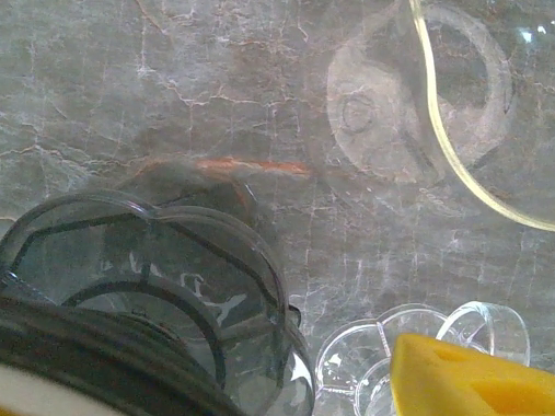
Camera-to-pixel (523, 386) range? In m, please. 0.071 m.
Give the depth of pixel (316, 230) relative to the camera. In m, please. It's roughly 0.210 m from the lens.
Work out how far pixel (226, 137) is from the camera's viewpoint. In m, please. Roughly 0.200 m.
Judge whether pixel (351, 390) lies more than 0.17 m away from the camera. (Y/N) Y
Compute the depth of pixel (388, 207) in camera coordinates. In m, please. I'd estimate 0.210 m.
Along the viewing direction, how far away is pixel (372, 154)? In m, please. I'd estimate 0.205 m.
How much distance separates the camera from pixel (545, 302)? In m, please. 0.222 m, roughly.
